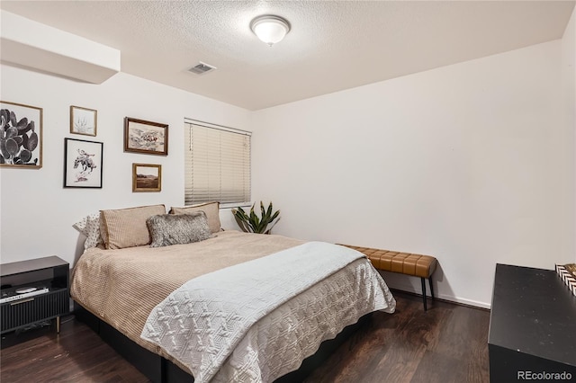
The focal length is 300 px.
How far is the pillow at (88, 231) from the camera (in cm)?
283.0
